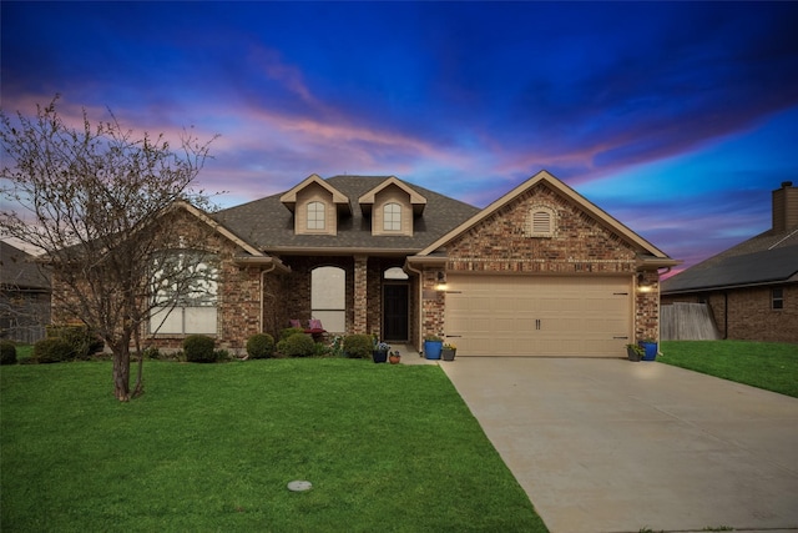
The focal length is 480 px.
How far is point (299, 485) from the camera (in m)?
5.188
